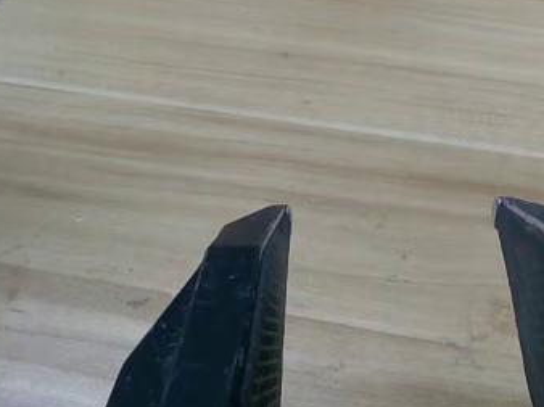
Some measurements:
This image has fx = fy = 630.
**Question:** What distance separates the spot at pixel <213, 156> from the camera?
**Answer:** roughly 12.3 in

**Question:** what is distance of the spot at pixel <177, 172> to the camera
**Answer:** roughly 12.2 in

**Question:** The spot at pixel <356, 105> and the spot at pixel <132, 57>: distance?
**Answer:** roughly 5.0 in

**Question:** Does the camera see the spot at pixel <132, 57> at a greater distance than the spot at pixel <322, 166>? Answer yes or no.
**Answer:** yes

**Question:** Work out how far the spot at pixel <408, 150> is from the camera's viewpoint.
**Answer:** roughly 11.9 in

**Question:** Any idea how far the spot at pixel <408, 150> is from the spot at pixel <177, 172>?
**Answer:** roughly 4.4 in

